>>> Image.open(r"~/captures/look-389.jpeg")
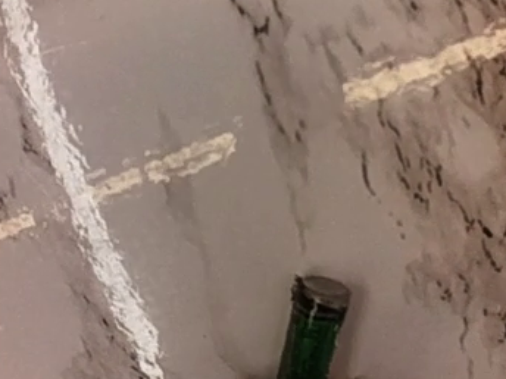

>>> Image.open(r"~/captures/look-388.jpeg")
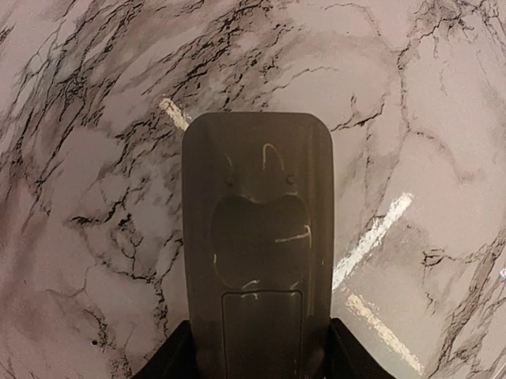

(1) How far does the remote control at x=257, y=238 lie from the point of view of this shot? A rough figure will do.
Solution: 76 millimeters
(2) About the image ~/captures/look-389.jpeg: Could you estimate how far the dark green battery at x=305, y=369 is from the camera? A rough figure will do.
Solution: 91 millimeters
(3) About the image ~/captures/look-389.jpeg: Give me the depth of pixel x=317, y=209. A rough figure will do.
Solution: 90 millimeters
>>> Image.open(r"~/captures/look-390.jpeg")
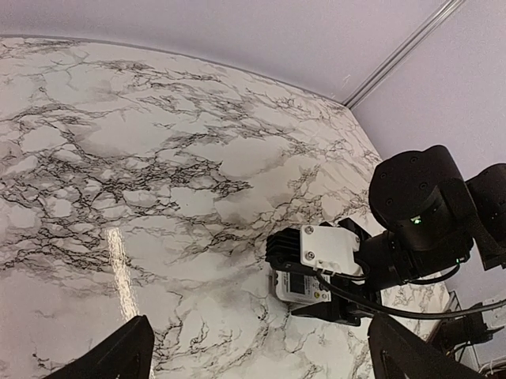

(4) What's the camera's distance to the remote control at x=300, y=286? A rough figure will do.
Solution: 309 millimeters
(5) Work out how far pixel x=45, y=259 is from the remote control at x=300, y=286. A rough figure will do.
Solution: 281 millimeters
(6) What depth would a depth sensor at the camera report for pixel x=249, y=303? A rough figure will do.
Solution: 287 millimeters
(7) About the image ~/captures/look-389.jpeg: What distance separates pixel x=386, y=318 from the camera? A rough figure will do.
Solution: 93 millimeters
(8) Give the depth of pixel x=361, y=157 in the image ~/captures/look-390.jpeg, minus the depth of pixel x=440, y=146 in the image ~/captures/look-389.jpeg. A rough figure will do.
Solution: 591 millimeters
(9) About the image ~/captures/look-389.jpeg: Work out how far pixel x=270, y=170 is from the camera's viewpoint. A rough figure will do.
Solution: 90 millimeters
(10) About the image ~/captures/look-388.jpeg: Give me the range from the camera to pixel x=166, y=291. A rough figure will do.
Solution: 96 millimeters
